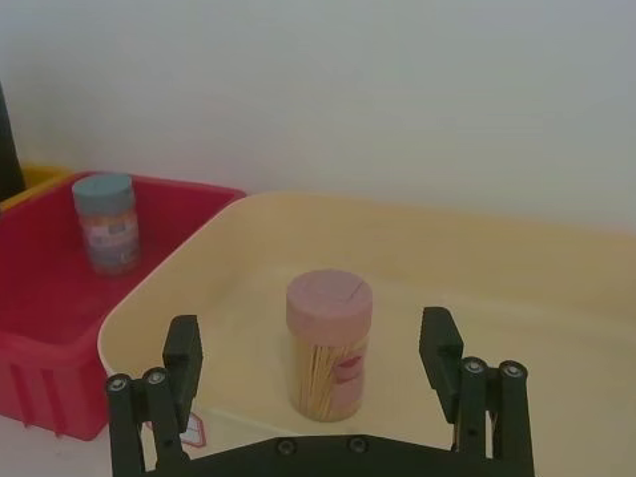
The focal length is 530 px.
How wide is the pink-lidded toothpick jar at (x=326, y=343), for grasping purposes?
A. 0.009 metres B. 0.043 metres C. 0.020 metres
B. 0.043 metres
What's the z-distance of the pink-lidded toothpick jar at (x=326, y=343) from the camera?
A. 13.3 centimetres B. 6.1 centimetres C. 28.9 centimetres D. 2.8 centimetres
C. 28.9 centimetres
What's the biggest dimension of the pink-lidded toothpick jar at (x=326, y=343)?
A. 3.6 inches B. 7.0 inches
A. 3.6 inches
